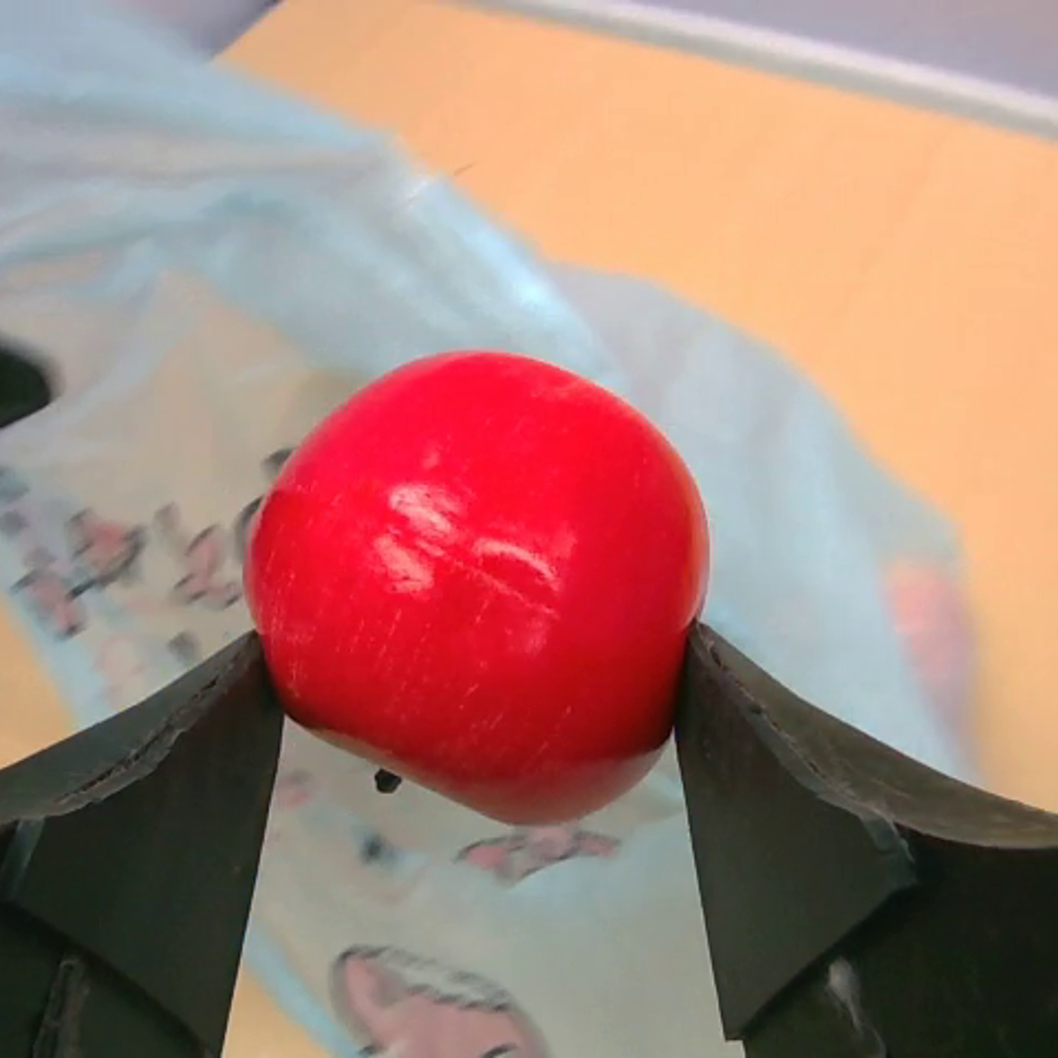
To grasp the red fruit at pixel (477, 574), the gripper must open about 6.7 centimetres.
